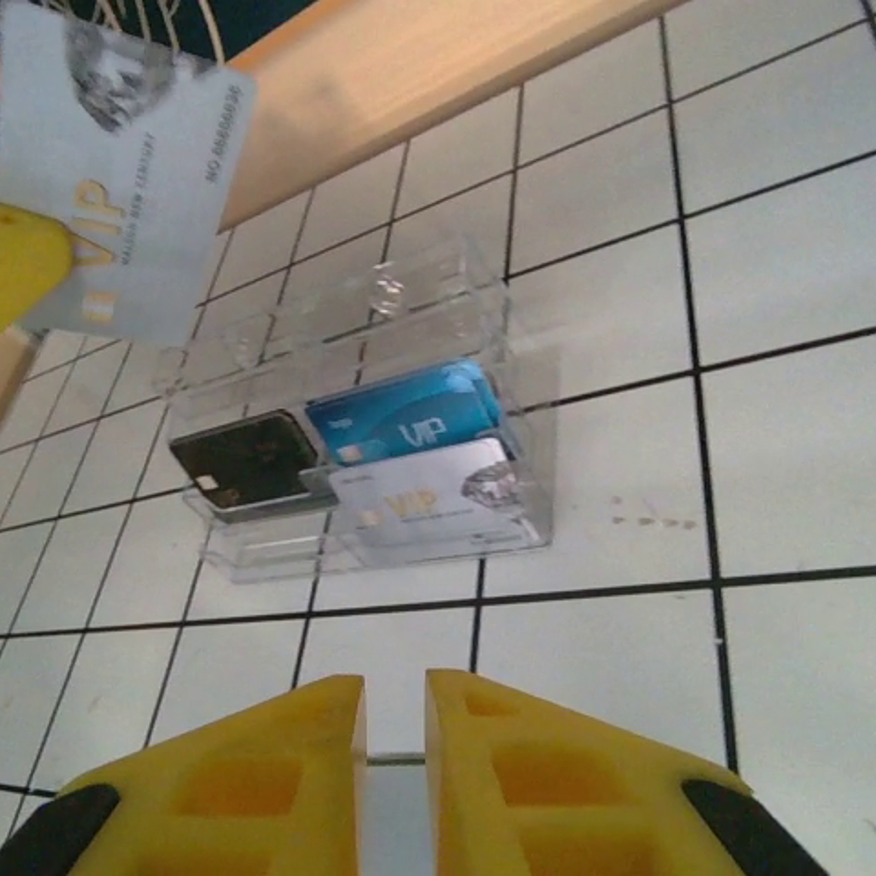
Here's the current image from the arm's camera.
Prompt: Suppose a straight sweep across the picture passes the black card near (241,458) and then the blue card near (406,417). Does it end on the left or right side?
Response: right

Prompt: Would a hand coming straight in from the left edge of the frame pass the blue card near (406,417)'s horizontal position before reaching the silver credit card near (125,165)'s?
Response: no

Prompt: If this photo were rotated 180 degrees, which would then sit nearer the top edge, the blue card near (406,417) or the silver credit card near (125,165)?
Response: the blue card

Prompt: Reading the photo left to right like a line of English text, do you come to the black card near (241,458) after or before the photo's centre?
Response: before

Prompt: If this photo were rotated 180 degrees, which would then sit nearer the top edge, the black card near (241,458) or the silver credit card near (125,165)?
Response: the black card

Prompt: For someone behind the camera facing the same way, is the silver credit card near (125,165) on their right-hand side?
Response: no

